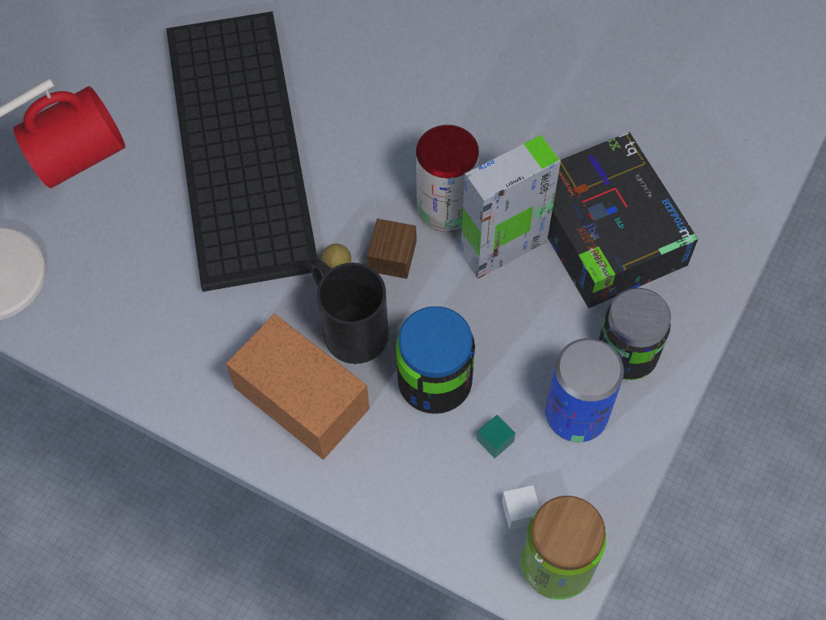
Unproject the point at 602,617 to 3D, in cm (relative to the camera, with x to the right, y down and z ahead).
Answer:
(29.9, 48.3, 203.3)

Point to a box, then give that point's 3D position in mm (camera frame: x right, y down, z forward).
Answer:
(298, 386), at (-114, 76, 1297)

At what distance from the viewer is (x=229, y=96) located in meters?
1.511

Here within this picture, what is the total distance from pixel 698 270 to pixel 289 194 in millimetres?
461

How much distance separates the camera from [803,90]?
1.528 metres

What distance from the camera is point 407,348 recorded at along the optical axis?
1268mm

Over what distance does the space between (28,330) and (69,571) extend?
79.3cm

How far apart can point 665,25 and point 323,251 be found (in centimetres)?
51.9

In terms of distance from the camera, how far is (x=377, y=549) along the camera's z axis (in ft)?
4.236

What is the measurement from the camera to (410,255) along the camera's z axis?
1.415m

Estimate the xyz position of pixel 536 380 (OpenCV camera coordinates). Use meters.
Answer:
(0.131, 0.075, 1.369)

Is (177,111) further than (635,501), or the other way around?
(177,111)

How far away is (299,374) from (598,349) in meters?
0.299

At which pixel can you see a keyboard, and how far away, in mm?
(239, 152), 1480 mm

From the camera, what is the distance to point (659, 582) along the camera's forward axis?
2.057 metres

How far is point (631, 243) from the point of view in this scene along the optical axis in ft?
4.492

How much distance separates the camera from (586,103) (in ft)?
4.994

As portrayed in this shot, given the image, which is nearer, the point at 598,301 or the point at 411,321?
the point at 411,321
